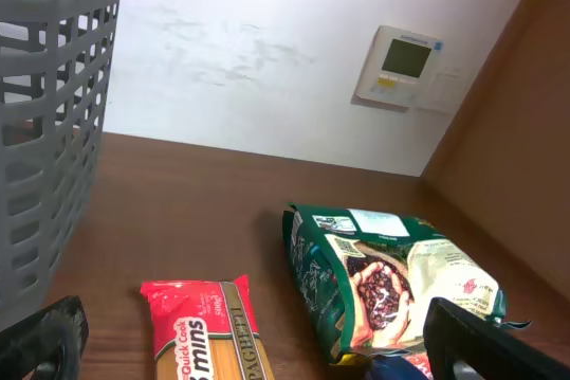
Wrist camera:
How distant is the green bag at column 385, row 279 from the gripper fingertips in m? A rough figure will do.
0.23
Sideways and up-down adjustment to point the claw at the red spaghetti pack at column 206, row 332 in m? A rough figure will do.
left: 0.04, down: 0.13
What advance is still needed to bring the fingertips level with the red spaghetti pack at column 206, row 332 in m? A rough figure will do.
0.11
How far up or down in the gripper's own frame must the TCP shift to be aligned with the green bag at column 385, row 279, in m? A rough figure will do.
down: 0.12
